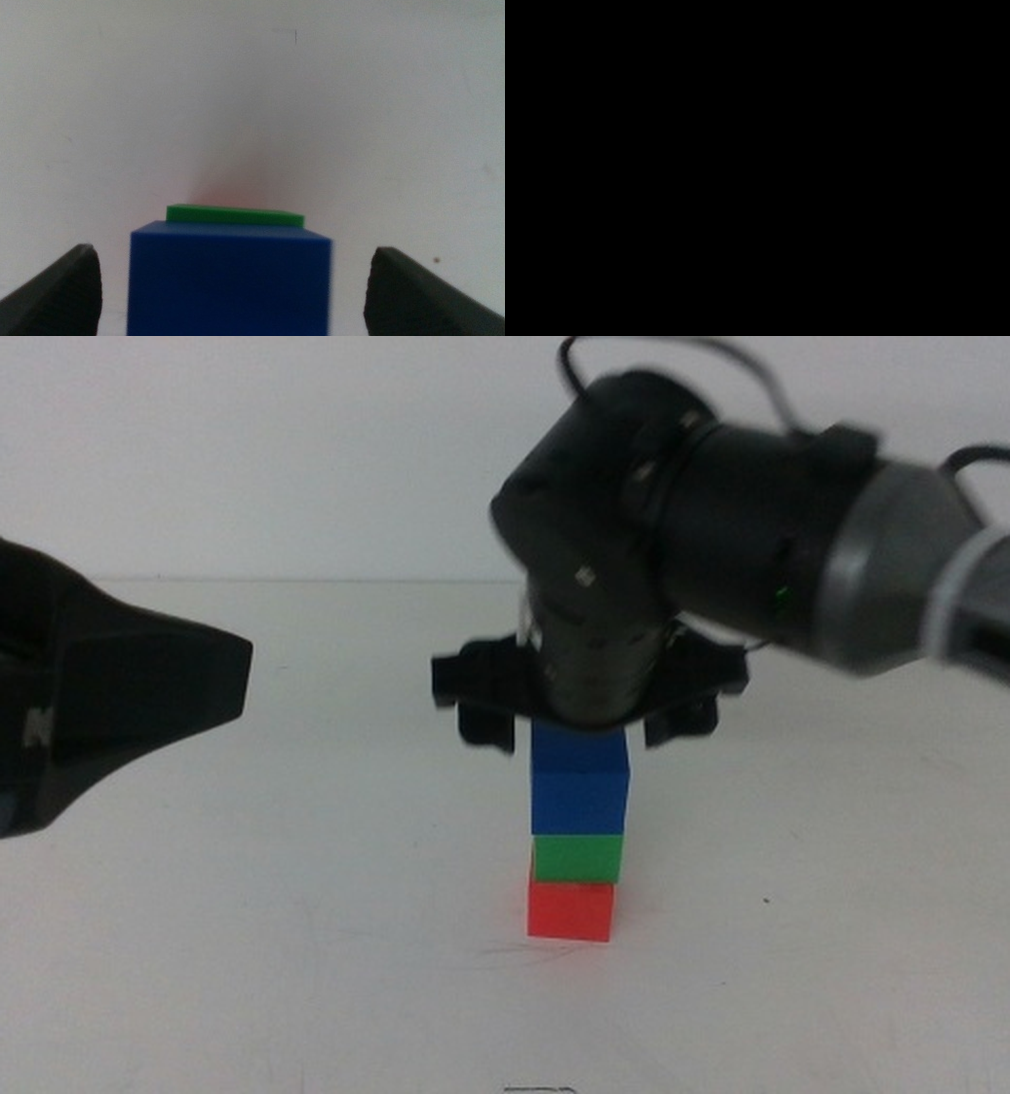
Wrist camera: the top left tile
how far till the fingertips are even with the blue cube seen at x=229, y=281 Looks like 6 millimeters.
